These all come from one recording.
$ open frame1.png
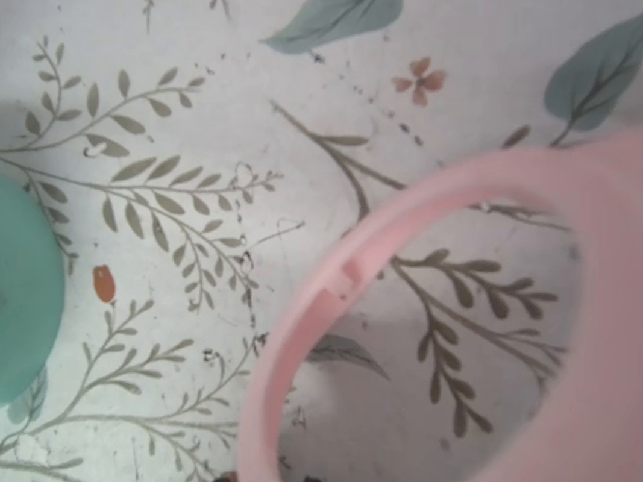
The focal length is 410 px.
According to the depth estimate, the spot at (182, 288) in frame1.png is 4in from the camera.
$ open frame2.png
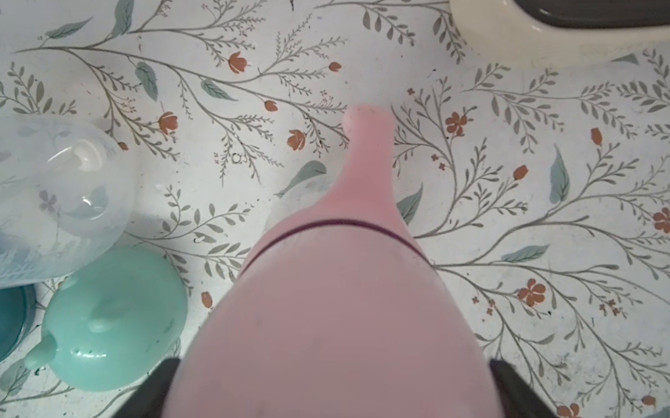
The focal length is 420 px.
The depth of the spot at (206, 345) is 3in.
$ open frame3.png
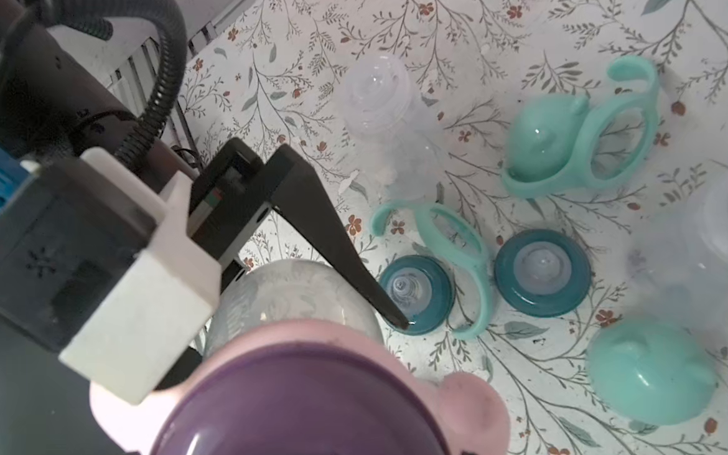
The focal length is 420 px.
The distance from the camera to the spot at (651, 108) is 14in.
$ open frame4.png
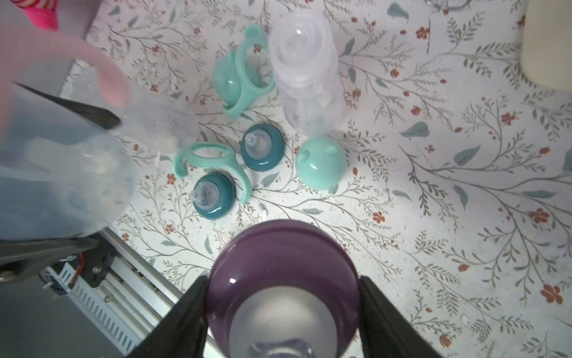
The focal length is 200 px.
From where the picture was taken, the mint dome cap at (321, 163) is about 9in away.
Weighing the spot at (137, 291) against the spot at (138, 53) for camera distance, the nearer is the spot at (137, 291).
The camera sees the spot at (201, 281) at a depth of 4in.
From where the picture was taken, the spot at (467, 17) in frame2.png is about 8in away.
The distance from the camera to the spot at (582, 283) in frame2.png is 10in.
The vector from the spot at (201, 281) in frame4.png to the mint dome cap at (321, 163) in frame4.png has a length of 7in.
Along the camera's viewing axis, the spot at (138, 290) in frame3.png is 3in out.
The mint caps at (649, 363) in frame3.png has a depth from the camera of 12in.
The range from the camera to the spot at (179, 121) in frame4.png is 13in.
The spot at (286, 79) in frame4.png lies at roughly 7in from the camera.
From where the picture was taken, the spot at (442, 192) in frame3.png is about 17in away.
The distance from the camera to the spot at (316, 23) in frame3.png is 21in.
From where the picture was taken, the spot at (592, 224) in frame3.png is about 15in away.
